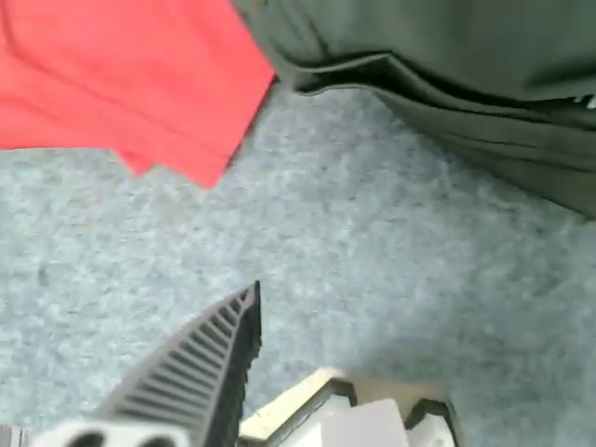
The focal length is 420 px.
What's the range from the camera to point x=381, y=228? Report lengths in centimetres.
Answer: Its depth is about 20.6 centimetres.
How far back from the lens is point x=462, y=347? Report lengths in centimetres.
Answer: Depth: 22.6 centimetres.
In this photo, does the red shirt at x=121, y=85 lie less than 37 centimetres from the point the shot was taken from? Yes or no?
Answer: yes
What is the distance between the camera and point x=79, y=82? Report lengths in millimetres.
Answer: It's roughly 165 millimetres from the lens.
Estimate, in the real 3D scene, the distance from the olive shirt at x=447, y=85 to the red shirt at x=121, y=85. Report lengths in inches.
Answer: 5.2 inches
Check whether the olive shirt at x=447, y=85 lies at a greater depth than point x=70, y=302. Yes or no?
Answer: no
